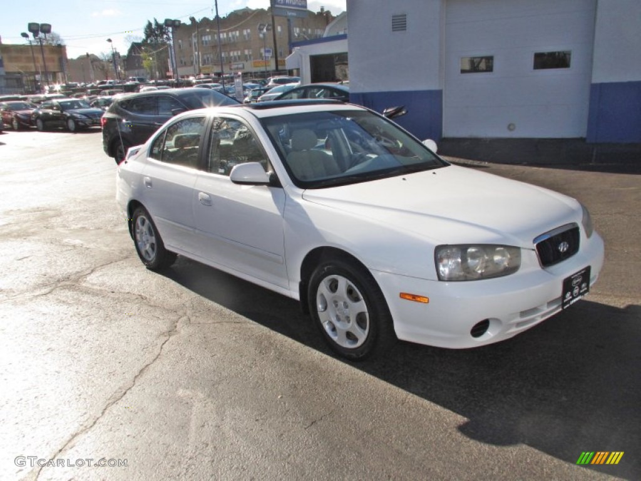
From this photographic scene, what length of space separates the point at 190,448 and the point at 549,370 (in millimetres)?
2171

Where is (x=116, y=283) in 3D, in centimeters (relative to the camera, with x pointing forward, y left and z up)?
(551, 202, -42)

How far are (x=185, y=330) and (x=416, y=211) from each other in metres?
2.10

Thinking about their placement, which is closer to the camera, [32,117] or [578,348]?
[578,348]

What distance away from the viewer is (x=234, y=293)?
5.08 meters

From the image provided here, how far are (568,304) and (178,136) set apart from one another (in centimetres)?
366

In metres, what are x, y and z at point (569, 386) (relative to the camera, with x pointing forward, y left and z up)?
(3.25, -1.45, -0.85)

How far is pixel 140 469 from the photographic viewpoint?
9.18 ft

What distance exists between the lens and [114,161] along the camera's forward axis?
47.3ft

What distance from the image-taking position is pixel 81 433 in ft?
10.2

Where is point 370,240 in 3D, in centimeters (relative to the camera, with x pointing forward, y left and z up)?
(332, -30, 0)

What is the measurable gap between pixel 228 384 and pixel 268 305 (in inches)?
51.2

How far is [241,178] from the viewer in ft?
12.9

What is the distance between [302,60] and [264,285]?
26253 millimetres

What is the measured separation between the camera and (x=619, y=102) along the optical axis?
10281 mm

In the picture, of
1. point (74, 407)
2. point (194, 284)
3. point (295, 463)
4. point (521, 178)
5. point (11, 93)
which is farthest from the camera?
point (11, 93)

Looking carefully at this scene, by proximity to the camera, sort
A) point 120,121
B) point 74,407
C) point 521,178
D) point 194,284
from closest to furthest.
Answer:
point 74,407 → point 194,284 → point 521,178 → point 120,121

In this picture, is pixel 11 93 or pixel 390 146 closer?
pixel 390 146

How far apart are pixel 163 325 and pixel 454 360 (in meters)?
2.29

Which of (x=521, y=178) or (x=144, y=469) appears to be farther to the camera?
(x=521, y=178)

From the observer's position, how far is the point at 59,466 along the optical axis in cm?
286

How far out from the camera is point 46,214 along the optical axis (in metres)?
8.81

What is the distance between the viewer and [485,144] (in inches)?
468
